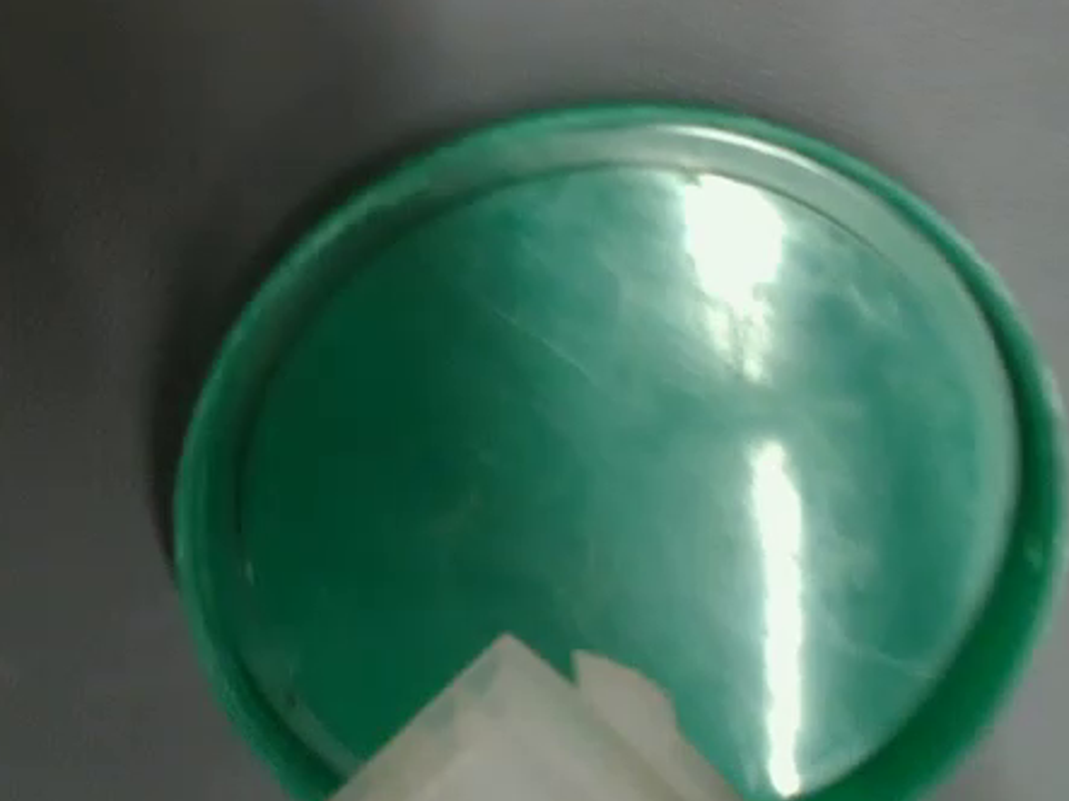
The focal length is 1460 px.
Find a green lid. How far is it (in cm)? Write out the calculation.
Location: (635, 384)
Edge pixels: (187, 449), (1063, 464)
Size in the image = sqrt((1063 - 187)^2 + (464 - 449)^2) = 876 px
Real size ≈ 8.7 cm
Distance = focal length * real size / size in the image = 1460 * 8.7 / 876 = 14.5 cm
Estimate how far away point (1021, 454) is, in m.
0.15
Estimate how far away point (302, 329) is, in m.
0.14
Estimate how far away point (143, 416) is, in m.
0.15
